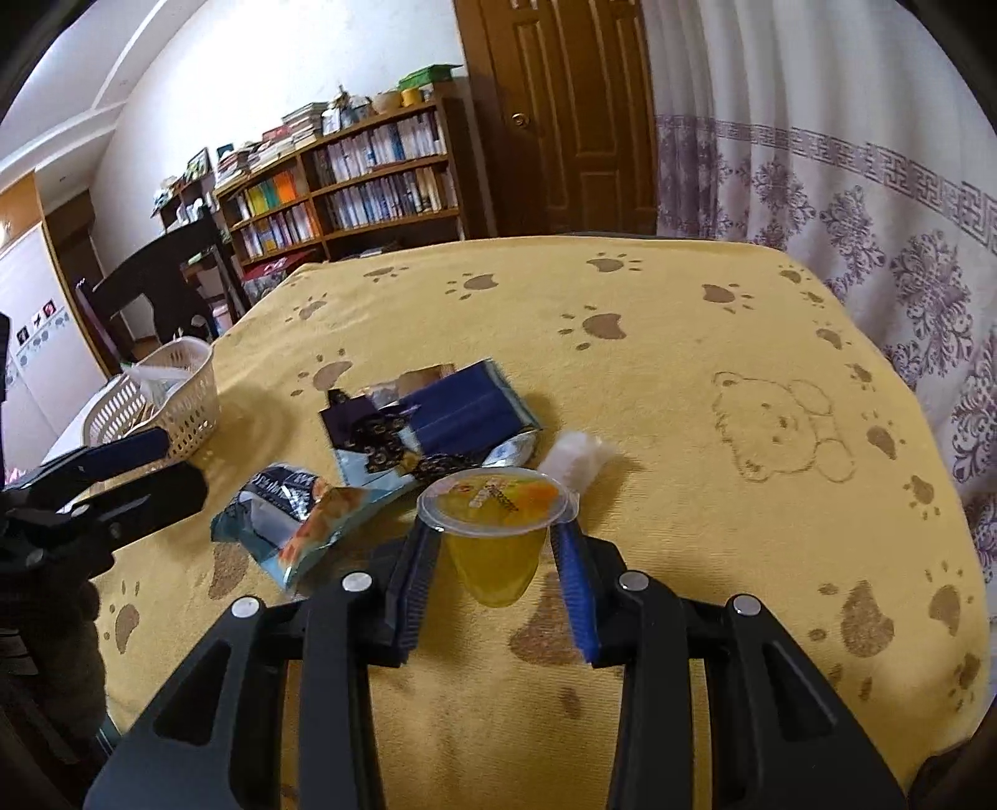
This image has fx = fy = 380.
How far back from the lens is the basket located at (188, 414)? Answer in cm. 24.6 cm.
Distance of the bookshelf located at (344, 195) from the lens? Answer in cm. 161.8 cm.
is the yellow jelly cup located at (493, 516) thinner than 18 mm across No.
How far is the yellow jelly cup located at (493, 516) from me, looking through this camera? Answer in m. 0.110 m.
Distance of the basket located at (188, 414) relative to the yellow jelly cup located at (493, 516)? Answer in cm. 29.3 cm.
